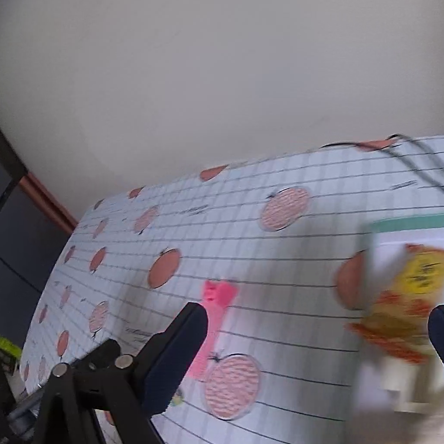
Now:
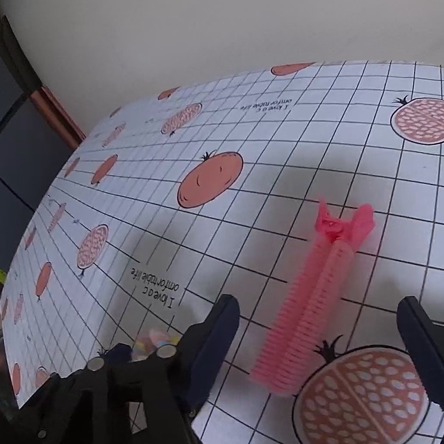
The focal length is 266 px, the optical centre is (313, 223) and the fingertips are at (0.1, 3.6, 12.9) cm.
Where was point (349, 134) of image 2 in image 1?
[235, 230]
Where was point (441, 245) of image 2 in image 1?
[271, 297]
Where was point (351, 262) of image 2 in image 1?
[220, 312]
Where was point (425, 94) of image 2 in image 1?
[288, 184]
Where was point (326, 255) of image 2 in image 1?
[207, 310]
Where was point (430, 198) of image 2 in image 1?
[270, 268]
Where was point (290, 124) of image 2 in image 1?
[206, 226]
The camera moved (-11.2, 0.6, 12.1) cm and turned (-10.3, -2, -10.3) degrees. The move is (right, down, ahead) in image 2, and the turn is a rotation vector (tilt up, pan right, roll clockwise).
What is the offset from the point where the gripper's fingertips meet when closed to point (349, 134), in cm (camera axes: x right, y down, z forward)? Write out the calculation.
Match in image 1: (235, 230)
Lens distortion: small
Corrected for the turn = (235, 230) rotated by (10.3, 2, 10.3) degrees = (248, 169)
Parallax in x = 248 − 349 = -101 px
Pixels from centre = 248 − 313 = -65 px
Depth = (focal length × move right − pixels from centre × move ahead) / parallax = (266 × (-11.2) − (-65) × 12.1) / (-101) = (-2979.2 − (-786.5)) / (-101) = -2192.7 / (-101) = 21.7 cm
Right of the camera ≈ 3.0 cm
Down from the camera ≈ -7.6 cm
Offset = (right, down, depth) − fingertips = (3.0, -7.6, 21.7) − (0.1, 3.6, 12.9) = (2.9, -11.2, 8.8) cm
If I closed now, would that point be between the fingertips? no
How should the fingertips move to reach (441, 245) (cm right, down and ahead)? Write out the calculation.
Match in image 1: (271, 297)
Lens distortion: too large to triangulate
Estimated depth ≈ 13.7 cm
Right of the camera ≈ 7.2 cm
Down from the camera ≈ 1.2 cm
Offset = (right, down, depth) − fingertips = (7.2, 1.2, 13.7) − (0.1, 3.6, 12.9) = (7.1, -2.4, 0.8) cm
If I closed now, would that point be between the fingertips? no
